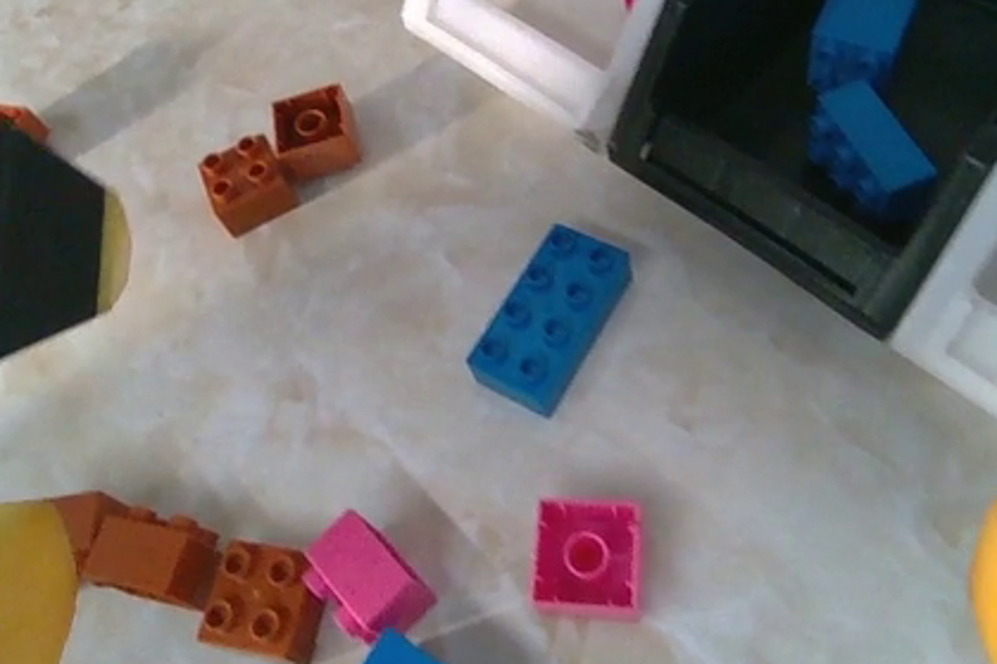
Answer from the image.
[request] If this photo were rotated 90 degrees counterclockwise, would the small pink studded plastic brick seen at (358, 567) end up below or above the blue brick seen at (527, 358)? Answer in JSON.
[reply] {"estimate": "below"}
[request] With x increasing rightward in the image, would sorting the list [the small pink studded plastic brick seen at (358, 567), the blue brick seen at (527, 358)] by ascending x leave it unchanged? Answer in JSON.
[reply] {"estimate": "yes"}
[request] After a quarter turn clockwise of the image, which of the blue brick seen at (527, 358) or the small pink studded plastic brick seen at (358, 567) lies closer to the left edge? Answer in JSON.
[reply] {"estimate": "the small pink studded plastic brick"}
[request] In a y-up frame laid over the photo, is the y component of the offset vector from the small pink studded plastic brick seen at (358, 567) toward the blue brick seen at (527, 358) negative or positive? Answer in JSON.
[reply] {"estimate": "positive"}
